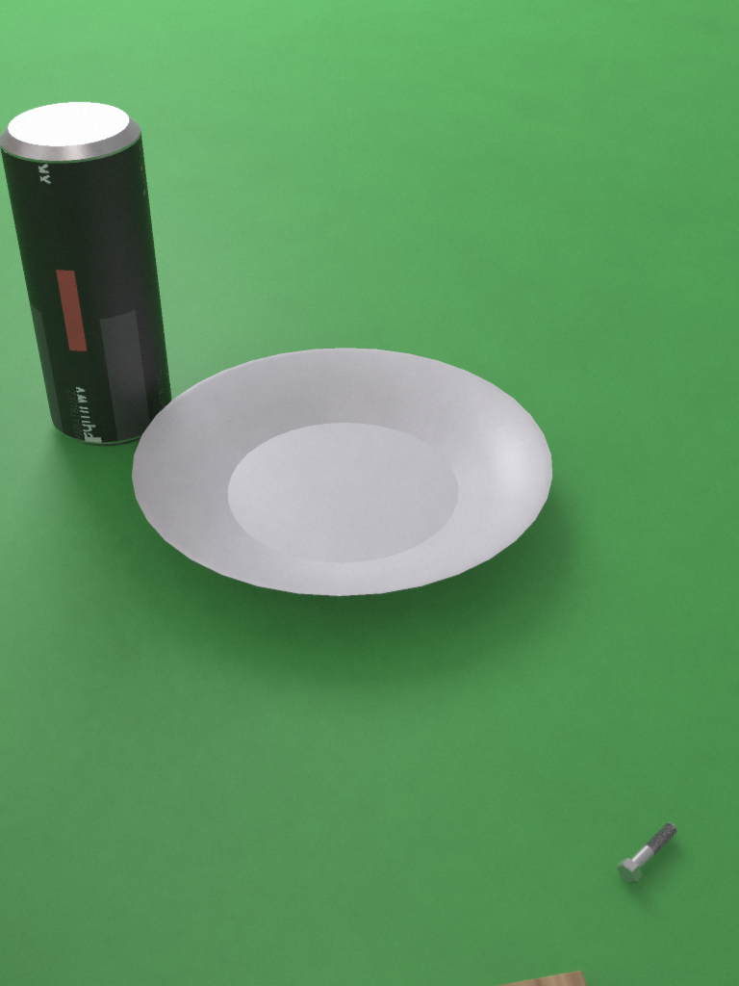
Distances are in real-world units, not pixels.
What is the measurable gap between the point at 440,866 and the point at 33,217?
28.0cm

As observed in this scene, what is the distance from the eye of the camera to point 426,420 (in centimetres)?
52.7

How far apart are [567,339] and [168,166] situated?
310 mm

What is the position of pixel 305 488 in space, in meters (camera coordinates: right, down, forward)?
(-0.026, -0.002, 0.495)

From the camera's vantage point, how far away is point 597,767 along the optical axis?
38.5 centimetres

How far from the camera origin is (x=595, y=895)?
13.72 inches

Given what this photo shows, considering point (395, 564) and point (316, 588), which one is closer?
point (316, 588)

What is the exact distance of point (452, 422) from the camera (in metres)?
0.52

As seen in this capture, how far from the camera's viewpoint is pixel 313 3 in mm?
1052

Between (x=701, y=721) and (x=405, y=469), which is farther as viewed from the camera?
(x=405, y=469)

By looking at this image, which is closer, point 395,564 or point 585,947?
point 585,947

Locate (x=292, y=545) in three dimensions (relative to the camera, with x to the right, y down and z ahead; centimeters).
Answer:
(-3.0, 2.0, 46.6)

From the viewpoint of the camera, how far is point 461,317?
615mm

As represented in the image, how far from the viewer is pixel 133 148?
0.46 meters

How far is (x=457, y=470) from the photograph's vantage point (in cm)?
50.3

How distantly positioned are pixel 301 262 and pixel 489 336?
4.91 inches

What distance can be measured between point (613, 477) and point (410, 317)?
15.8 cm
